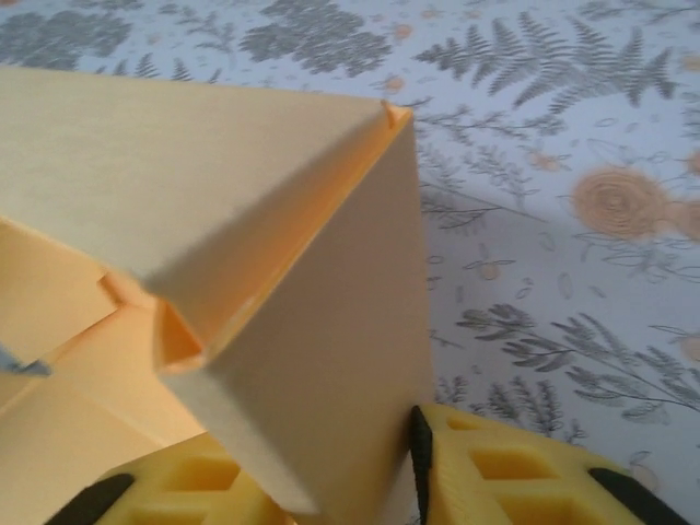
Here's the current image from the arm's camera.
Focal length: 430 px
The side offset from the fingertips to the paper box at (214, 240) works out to 17 mm left.
